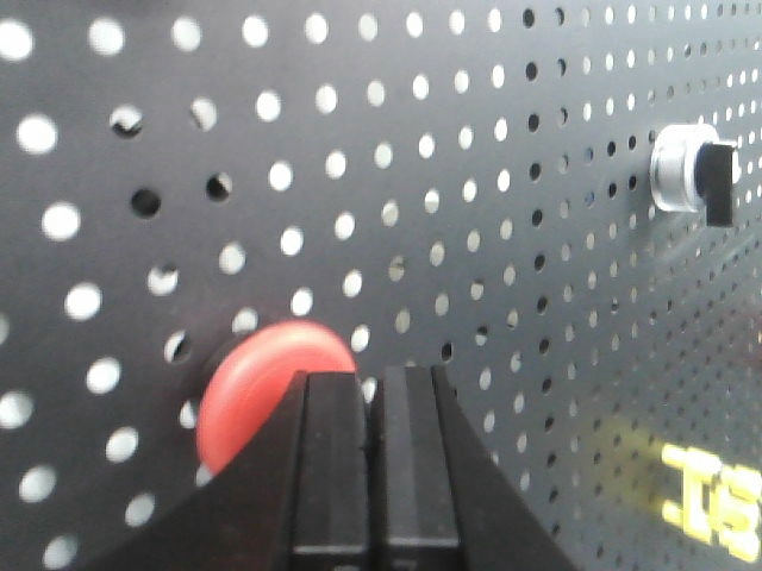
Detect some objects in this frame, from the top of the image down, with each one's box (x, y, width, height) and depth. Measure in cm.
1. black perforated metal panel: [0, 0, 762, 571]; 17.9 cm
2. white knob with black handle: [650, 124, 91, 103]; 23.7 cm
3. red round button: [196, 321, 160, 152]; 13.2 cm

